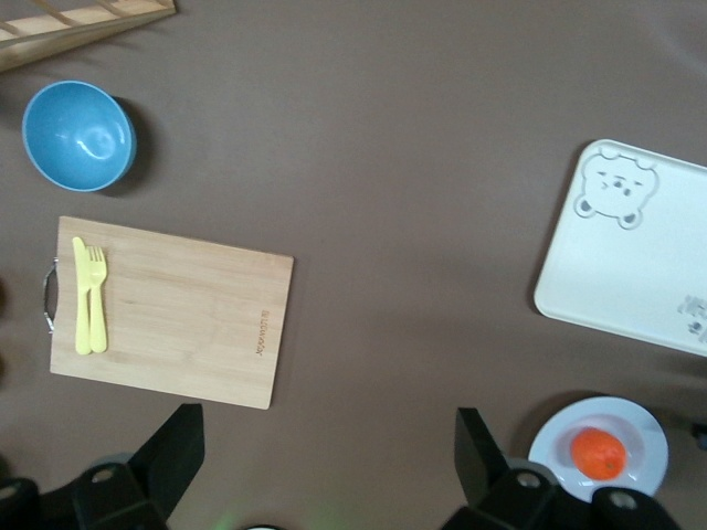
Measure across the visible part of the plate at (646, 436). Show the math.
Real size ≈ 22.3 cm
Edge pixels: (529, 454), (666, 442)
Apparent size = √((666 − 529)² + (454 − 442)²) = 138 px
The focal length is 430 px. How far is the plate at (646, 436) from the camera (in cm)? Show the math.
Depth = focal length × real size ÷ apparent size = 430 × 22.3 ÷ 138 = 69.5 cm
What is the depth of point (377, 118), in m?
0.591
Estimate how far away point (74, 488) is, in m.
0.100
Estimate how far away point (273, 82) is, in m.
0.578
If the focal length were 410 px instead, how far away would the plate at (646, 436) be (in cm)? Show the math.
Depth = focal length × real size ÷ apparent size = 410 × 22.3 ÷ 138 = 66.3 cm
